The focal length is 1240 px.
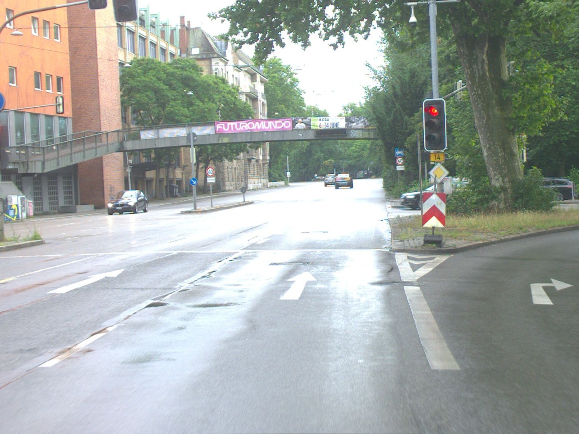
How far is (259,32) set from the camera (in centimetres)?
3939

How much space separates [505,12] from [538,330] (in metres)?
33.6

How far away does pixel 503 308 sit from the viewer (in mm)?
15671

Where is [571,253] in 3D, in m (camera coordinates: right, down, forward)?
(6.11, 0.79, 26.81)

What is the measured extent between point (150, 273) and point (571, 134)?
58.0 m

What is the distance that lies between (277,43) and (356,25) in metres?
4.07

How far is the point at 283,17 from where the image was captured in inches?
1631

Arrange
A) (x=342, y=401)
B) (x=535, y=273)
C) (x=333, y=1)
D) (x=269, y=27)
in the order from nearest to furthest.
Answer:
(x=342, y=401) → (x=535, y=273) → (x=269, y=27) → (x=333, y=1)

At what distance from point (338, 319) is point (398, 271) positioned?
719 centimetres

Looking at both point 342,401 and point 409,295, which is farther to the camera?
point 409,295

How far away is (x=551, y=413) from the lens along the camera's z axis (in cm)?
829

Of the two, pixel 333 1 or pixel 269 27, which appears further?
pixel 333 1

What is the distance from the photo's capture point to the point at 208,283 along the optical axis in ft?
60.7

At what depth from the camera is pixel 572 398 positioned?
349 inches

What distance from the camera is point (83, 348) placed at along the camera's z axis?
11.7 m

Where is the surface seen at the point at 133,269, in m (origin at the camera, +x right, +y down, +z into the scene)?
(-2.79, 0.93, 22.23)

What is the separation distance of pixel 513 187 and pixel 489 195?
3.09ft

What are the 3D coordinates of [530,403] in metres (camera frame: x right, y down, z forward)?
(1.69, 1.30, 8.66)

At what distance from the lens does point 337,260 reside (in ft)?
77.5

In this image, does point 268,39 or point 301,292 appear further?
point 268,39

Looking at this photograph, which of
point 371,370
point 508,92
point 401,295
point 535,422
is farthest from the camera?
point 508,92

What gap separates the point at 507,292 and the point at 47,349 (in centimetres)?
835

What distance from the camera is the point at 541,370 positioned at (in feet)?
33.9
